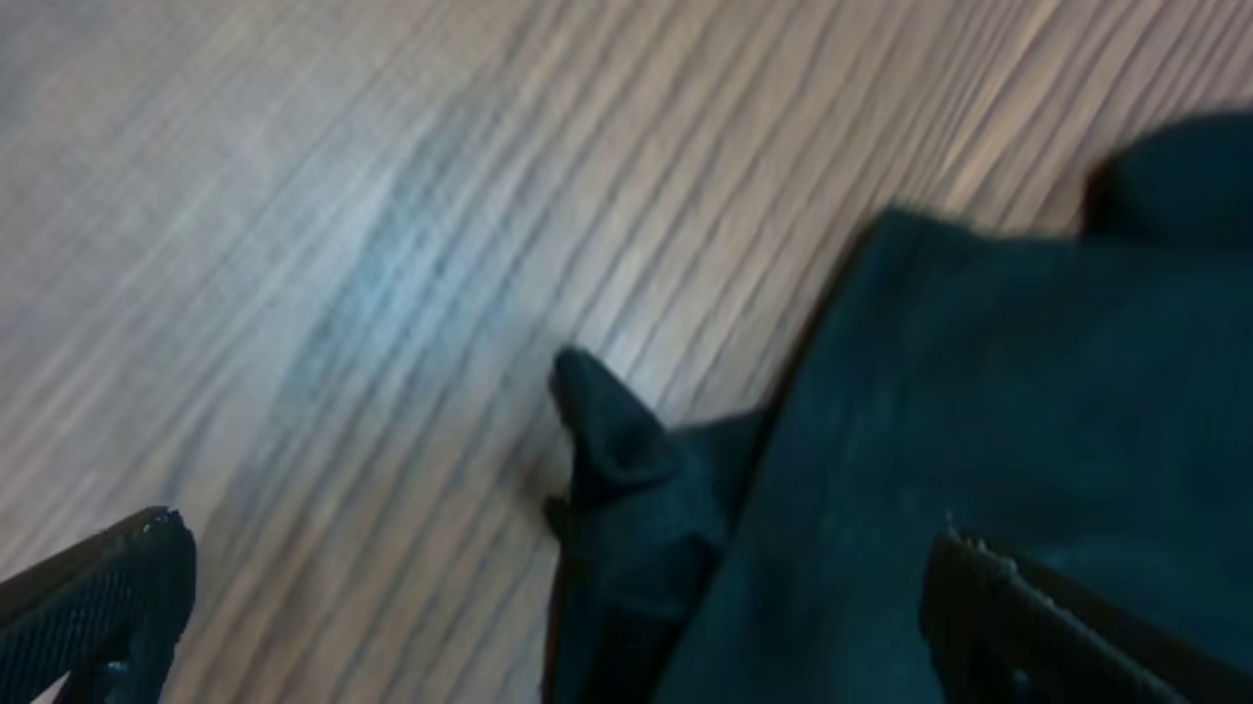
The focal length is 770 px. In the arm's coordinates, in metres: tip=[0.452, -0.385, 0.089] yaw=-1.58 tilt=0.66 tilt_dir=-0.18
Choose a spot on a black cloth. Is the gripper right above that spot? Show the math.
Black cloth: at (1049, 394)
Going straight down, the gripper lands at: (508, 492)
Offset right in the image ≈ 0.144 m
Offset up in the image ≈ 0.025 m
Image right, in the arm's axes = (cos(yaw), sin(yaw)) = (cos(-1.58), sin(-1.58)) = (-0.009, -1.000)
Image up, in the arm's axes = (-sin(yaw), cos(yaw)) = (1.000, -0.009)
Move = offset right × image right + offset up × image up = 0.144 × (-0.009, -1.000) + 0.025 × (1.000, -0.009) = (0.024, -0.144) m
Goal = tip + move = (0.452, -0.385) + (0.024, -0.144) = (0.476, -0.529) m
Length of the move = √(0.024² + (-0.144)²) = 0.146 m
Lined up (within 0.02 m)? 0.146 ≥ 0.02, so no
